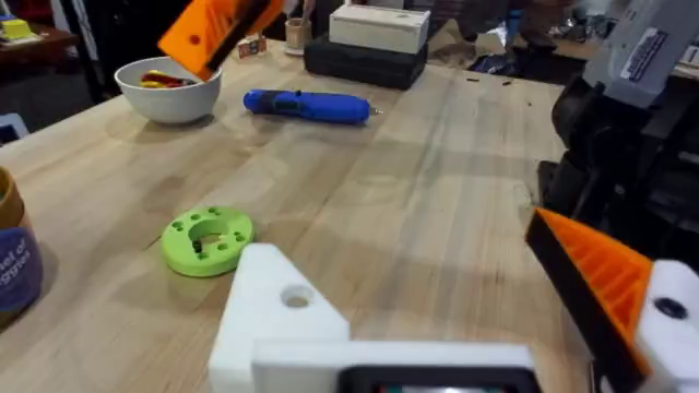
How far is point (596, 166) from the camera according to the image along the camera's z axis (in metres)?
0.400

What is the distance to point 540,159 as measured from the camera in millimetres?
591

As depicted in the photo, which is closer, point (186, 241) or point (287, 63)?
point (186, 241)

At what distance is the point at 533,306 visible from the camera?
0.364 m

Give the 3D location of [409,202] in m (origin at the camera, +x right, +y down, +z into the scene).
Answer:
(0.076, 0.002, 0.485)

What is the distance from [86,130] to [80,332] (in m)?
0.386

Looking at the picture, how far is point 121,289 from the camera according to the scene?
35.4cm

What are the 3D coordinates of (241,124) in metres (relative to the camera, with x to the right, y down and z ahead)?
(-0.167, -0.120, 0.634)

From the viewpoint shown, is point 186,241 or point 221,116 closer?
point 186,241

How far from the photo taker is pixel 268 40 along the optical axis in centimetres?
103.4

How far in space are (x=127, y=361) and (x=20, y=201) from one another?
0.502ft

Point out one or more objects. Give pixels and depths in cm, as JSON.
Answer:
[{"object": "white bowl", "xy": [165, 90], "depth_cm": 54.3}]

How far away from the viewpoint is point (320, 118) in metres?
0.640

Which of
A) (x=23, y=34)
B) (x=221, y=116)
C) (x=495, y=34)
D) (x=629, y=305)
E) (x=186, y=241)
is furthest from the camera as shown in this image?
(x=495, y=34)

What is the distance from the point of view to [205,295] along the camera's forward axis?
0.355m

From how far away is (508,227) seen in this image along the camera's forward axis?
456 millimetres

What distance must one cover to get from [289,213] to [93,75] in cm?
274.0

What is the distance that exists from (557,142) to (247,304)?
25.49 inches
